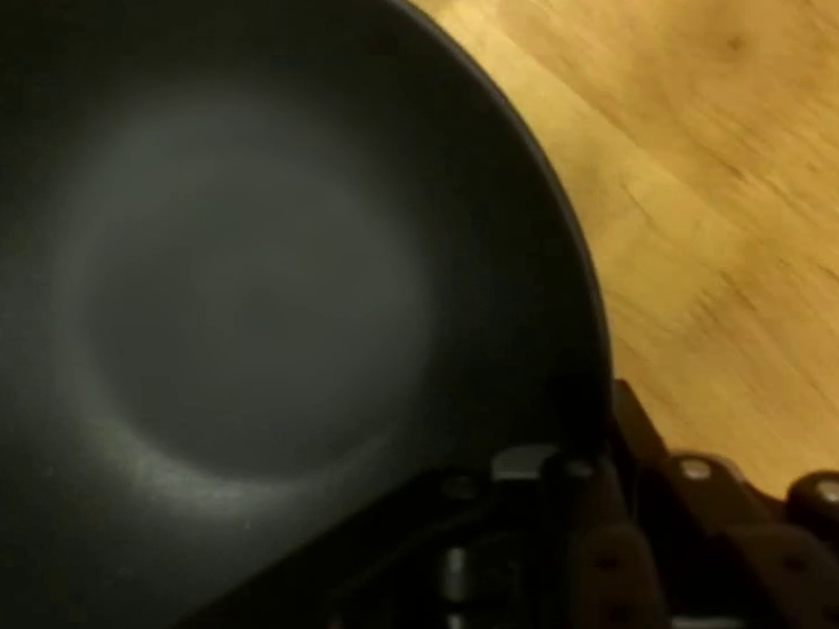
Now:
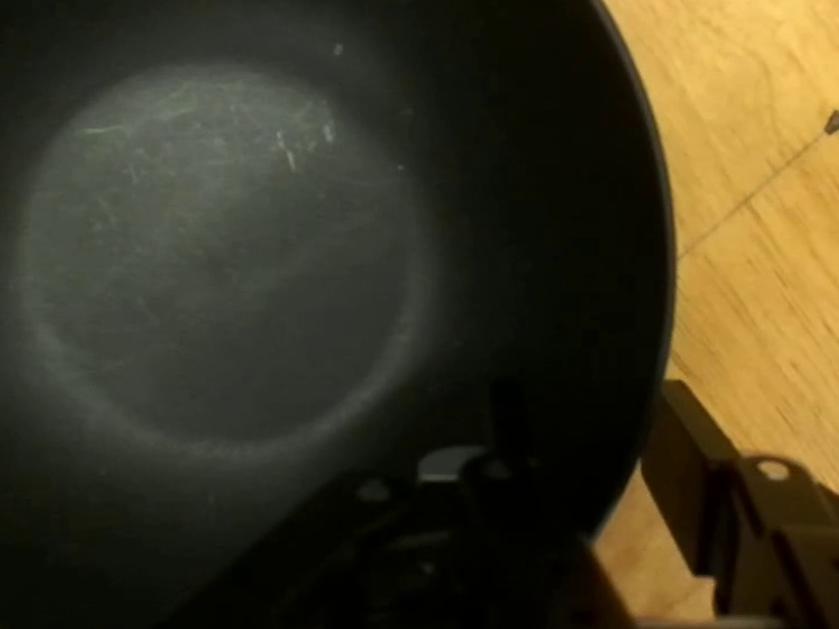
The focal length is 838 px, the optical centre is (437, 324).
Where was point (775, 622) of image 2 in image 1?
on the gripper
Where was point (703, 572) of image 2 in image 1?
on the gripper
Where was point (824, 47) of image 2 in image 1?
out of view
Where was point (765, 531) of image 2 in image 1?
on the gripper
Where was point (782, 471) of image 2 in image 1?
on the gripper
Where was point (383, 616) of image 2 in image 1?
on the gripper
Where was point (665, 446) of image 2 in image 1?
on the gripper
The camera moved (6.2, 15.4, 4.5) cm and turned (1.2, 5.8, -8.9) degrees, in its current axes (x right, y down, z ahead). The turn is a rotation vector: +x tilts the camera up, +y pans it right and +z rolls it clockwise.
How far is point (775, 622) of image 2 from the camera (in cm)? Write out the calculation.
Same point in image 1: it moves with the camera, so can't triangulate
Depth: about 9.8 cm
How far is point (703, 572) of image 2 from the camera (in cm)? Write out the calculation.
Same point in image 1: it moves with the camera, so can't triangulate
Depth: about 14.0 cm
